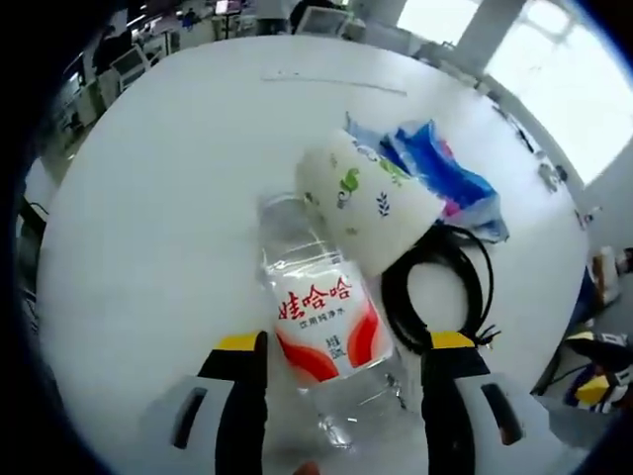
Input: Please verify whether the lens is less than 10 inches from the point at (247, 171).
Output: Yep
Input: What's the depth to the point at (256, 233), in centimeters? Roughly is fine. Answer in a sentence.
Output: The camera sees the point at (256, 233) at a depth of 15 centimeters.
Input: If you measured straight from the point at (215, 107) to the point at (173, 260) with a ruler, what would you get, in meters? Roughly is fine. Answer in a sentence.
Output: The estimated distance from the point at (173, 260) to the point at (215, 107) is 0.22 meters.
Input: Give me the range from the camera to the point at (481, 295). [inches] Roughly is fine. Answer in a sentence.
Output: The depth of the point at (481, 295) is 6 inches.
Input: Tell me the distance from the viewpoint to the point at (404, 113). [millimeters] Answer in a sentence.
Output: The range from the camera to the point at (404, 113) is 294 millimeters.
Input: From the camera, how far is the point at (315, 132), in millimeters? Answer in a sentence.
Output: The point at (315, 132) has a depth from the camera of 217 millimeters.
